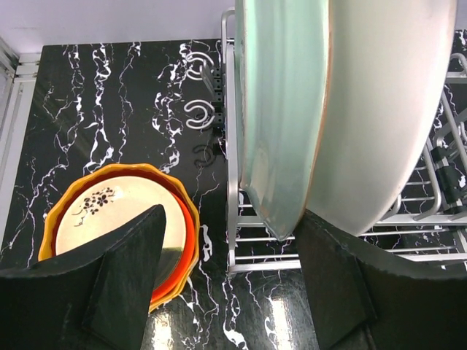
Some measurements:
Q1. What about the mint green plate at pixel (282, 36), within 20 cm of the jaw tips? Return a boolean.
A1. True

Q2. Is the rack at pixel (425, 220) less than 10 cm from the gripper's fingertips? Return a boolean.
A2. False

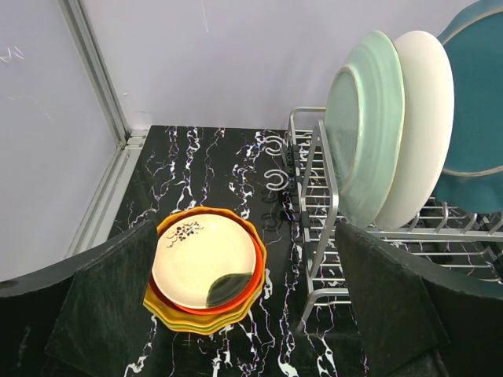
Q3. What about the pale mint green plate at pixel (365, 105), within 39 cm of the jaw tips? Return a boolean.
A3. True

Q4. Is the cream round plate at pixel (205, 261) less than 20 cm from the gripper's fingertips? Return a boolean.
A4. False

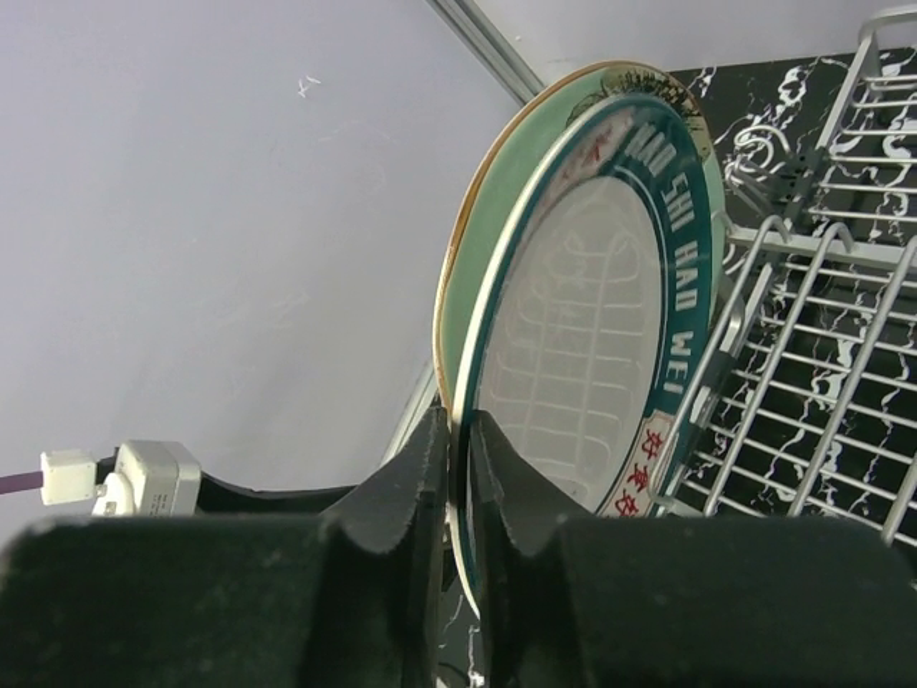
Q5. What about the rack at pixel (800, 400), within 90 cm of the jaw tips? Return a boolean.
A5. True

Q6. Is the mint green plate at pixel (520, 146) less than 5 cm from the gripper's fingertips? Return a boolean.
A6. False

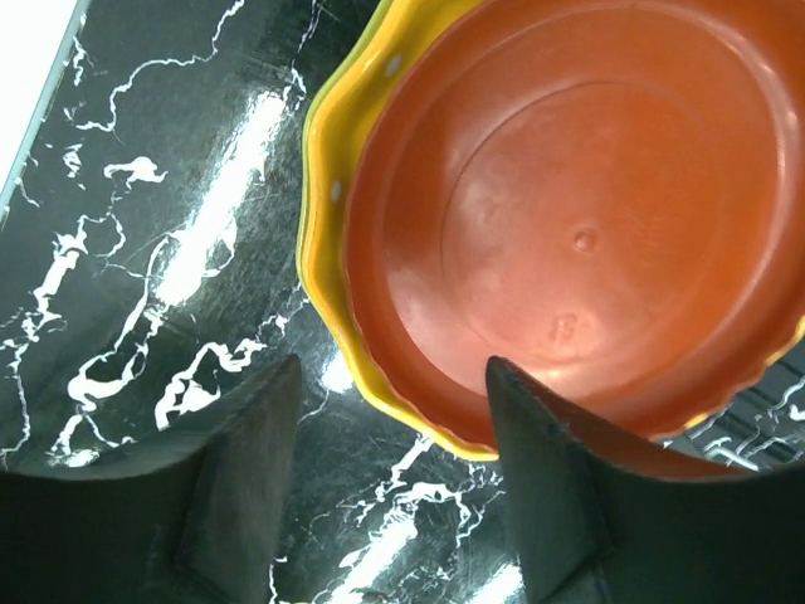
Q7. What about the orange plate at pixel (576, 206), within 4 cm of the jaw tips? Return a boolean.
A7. False

